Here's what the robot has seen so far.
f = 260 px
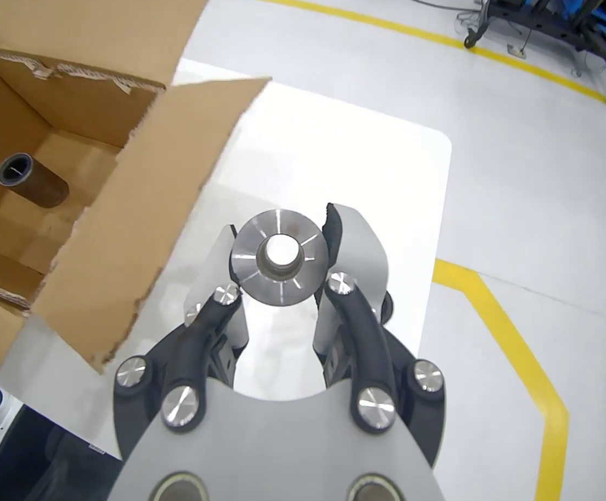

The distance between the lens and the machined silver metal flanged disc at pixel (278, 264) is 3.7 inches.
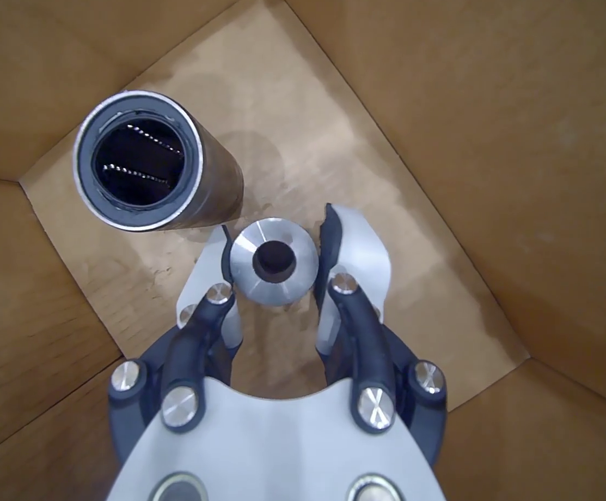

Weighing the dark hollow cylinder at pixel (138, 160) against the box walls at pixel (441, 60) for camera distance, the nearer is the box walls.
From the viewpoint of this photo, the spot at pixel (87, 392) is 5.3 inches away.
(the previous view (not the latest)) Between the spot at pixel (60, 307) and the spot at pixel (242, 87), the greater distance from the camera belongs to the spot at pixel (242, 87).
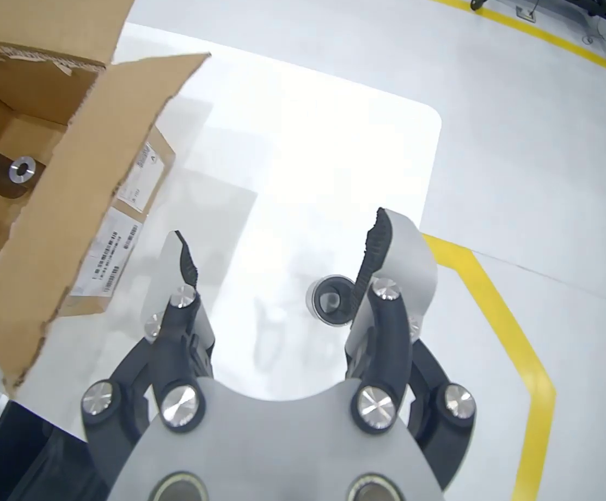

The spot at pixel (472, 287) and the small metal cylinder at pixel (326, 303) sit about 36.1 inches from each other.
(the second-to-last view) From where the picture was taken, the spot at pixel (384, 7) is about 3.4 inches away.
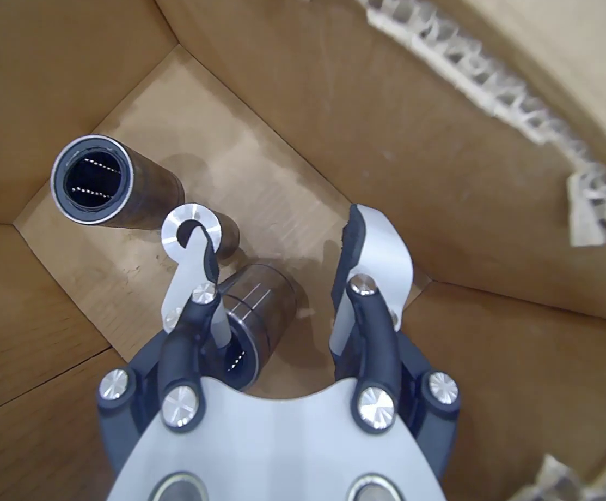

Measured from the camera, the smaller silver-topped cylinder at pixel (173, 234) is 6.0 inches away.
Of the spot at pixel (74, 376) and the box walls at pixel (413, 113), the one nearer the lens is the box walls at pixel (413, 113).
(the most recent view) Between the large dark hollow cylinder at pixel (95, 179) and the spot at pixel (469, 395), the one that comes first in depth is the spot at pixel (469, 395).
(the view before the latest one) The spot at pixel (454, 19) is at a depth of 49.4 inches.
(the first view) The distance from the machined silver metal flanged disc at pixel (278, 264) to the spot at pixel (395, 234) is 12.7 inches.
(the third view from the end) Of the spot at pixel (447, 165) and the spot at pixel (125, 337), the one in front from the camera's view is the spot at pixel (447, 165).
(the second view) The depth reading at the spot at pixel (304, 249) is 4.1 inches.
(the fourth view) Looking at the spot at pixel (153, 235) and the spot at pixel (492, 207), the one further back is the spot at pixel (153, 235).
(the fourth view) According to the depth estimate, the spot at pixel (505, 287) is 4.7 inches from the camera.
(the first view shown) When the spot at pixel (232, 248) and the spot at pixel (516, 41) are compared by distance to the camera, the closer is the spot at pixel (232, 248).
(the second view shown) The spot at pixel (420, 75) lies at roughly 3.7 inches from the camera.
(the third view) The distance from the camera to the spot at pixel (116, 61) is 15.0 inches.
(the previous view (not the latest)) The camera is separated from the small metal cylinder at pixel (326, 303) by 10.9 inches.
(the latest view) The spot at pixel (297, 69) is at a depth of 4.0 inches.
